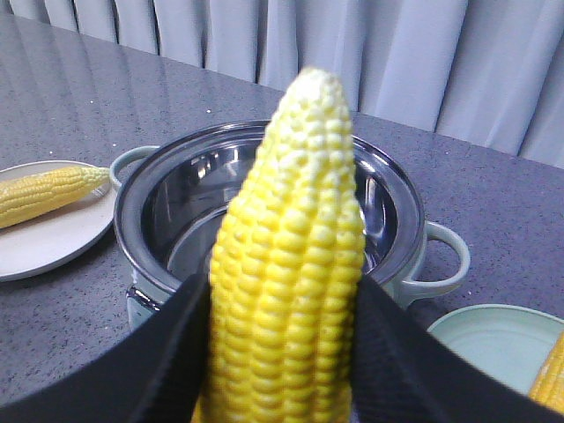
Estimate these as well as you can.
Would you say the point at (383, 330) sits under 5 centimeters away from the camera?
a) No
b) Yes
a
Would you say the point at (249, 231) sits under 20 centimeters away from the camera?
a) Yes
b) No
a
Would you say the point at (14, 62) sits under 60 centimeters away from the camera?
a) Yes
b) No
b
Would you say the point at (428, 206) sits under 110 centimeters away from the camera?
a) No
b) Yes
b
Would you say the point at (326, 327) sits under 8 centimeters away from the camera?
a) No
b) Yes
a
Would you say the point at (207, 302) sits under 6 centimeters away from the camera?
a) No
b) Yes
a
